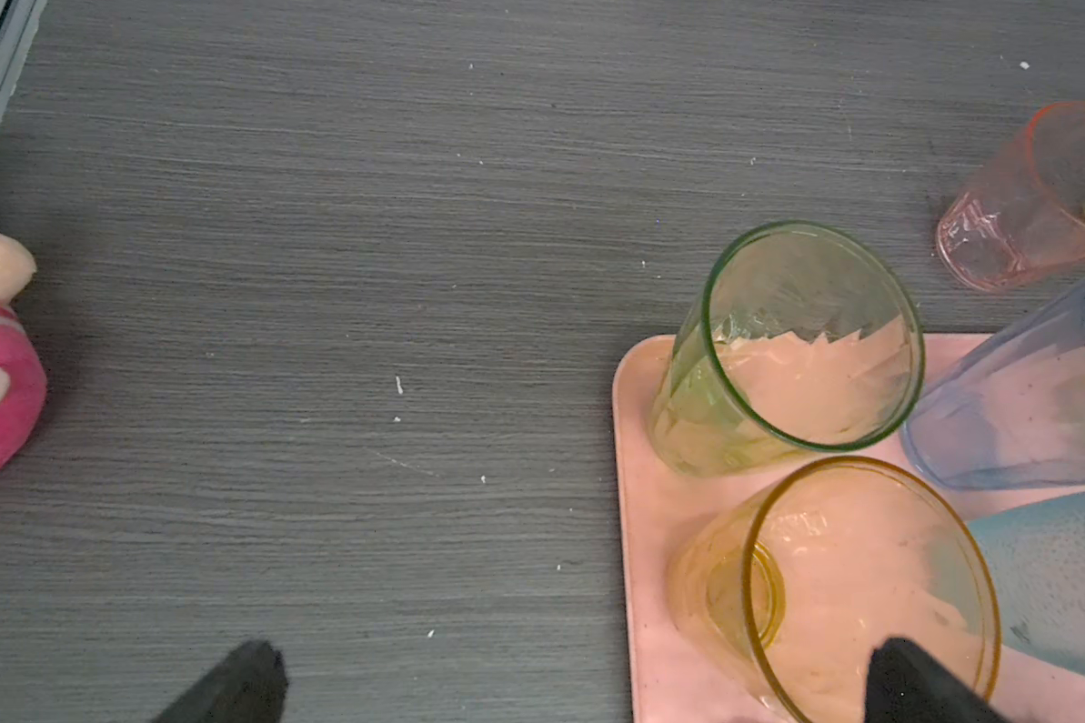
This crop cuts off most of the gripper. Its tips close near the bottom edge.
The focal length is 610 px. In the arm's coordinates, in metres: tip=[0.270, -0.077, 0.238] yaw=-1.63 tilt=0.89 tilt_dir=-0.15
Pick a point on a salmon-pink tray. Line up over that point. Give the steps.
Salmon-pink tray: at (697, 711)
Where the gripper would land: (507, 643)
Gap right in the picture ≈ 0.093 m
Gap up in the picture ≈ -0.029 m
Picture right, in the arm's axes = (cos(yaw), sin(yaw)) = (cos(-1.63), sin(-1.63)) = (-0.059, -0.998)
Picture up, in the arm's axes = (-sin(yaw), cos(yaw)) = (0.998, -0.059)
Move = gap right * picture right + gap up * picture up = 0.093 * (-0.059, -0.998) + (-0.029) * (0.998, -0.059) = (-0.034, -0.091) m
New position = tip + move = (0.270, -0.077) + (-0.034, -0.091) = (0.236, -0.168) m
Distance to move = sqrt((-0.034)^2 + (-0.091)^2) = 0.097 m
Lined up already (within 0.02 m)? 0.097 >= 0.02, so no
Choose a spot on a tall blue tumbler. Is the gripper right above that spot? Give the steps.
Tall blue tumbler: at (1049, 396)
Where the gripper would land: (507, 643)
Gap right in the picture ≈ 0.223 m
Gap up in the picture ≈ 0.089 m
Picture right, in the arm's axes = (cos(yaw), sin(yaw)) = (cos(-1.63), sin(-1.63)) = (-0.059, -0.998)
Picture up, in the arm's axes = (-sin(yaw), cos(yaw)) = (0.998, -0.059)
Move = gap right * picture right + gap up * picture up = 0.223 * (-0.059, -0.998) + 0.089 * (0.998, -0.059) = (0.076, -0.228) m
New position = tip + move = (0.270, -0.077) + (0.076, -0.228) = (0.346, -0.305) m
Distance to move = sqrt(0.076^2 + (-0.228)^2) = 0.240 m
Lined up (within 0.02 m)? 0.240 >= 0.02, so no
